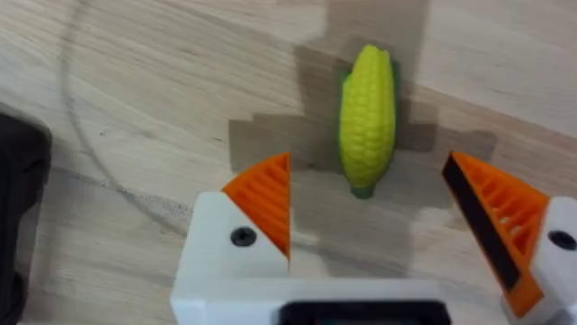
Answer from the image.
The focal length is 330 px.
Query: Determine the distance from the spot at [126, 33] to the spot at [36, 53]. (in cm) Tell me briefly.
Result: About 6.3 cm.
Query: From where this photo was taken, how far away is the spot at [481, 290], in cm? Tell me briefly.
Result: About 26.5 cm from the camera.
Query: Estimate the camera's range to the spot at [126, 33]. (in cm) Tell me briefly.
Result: 20.9 cm.
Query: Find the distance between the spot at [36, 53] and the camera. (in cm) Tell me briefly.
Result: It's 21.5 cm away.
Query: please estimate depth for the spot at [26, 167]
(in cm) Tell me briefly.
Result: 21.0 cm or so.
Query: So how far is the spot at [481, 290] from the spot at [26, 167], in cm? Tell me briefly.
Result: Estimated: 34.1 cm.
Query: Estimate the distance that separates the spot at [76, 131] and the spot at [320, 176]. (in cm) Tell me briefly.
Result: Roughly 17.4 cm.
